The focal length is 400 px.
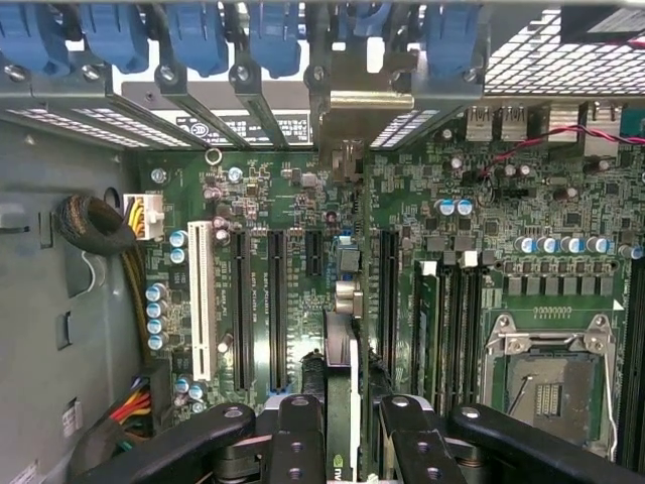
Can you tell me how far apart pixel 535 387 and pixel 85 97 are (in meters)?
0.256

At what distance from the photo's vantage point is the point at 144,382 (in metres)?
0.202

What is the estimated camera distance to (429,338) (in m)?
0.223

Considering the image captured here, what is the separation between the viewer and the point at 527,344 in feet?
0.737

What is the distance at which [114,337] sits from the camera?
0.202 meters

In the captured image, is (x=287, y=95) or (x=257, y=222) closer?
(x=287, y=95)

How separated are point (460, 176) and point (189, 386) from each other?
0.191 m

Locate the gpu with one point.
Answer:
[341,373]

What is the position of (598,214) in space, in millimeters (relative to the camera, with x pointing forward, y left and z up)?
(220, -155, 18)

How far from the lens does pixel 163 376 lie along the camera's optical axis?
21.5cm

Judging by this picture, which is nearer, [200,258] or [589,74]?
[589,74]

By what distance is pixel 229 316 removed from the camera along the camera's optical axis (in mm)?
223

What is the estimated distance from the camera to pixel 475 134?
20.0 centimetres

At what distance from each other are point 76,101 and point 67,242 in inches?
3.04

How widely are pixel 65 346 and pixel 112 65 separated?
0.392ft

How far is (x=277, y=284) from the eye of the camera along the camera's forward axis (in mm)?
222

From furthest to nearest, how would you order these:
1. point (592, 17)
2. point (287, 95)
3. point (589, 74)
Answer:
point (589, 74)
point (287, 95)
point (592, 17)

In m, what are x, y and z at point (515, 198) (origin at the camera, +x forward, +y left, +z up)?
(0.215, -0.106, 0.026)
